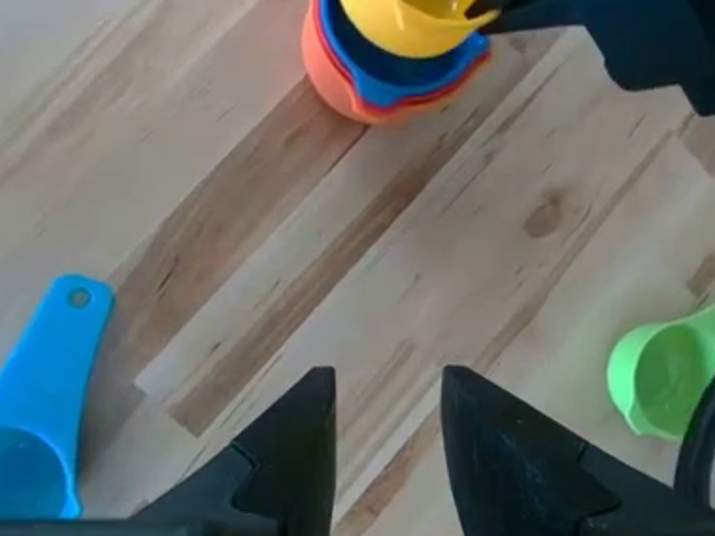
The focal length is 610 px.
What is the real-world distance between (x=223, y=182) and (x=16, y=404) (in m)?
0.14

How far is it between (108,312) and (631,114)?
322 millimetres

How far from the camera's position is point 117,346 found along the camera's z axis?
0.993ft

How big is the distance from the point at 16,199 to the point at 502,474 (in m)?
0.29

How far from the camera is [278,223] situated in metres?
0.32

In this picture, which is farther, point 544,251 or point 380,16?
point 544,251

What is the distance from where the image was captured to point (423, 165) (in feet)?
1.13

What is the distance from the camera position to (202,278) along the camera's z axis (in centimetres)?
31.4

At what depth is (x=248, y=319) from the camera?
1.047ft

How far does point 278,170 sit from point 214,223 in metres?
0.04

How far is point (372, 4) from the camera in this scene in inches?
9.49

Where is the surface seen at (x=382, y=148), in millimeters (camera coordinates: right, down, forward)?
(13, -65, 339)

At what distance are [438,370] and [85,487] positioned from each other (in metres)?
0.20

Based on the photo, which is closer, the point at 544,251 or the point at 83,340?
the point at 83,340

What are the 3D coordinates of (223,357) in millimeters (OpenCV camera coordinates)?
(-70, 47, 316)

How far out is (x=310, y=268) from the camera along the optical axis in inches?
12.91

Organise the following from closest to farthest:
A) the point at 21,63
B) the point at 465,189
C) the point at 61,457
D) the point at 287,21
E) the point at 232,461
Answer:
the point at 232,461, the point at 61,457, the point at 21,63, the point at 287,21, the point at 465,189

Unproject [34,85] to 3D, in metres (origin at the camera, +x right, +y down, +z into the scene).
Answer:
(-0.158, -0.089, 0.295)

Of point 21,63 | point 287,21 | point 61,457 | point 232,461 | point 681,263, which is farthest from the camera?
point 681,263

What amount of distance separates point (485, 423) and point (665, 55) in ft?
0.42

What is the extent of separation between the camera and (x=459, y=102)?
0.35 metres

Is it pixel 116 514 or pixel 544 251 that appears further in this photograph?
pixel 544 251

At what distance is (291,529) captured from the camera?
0.06 meters
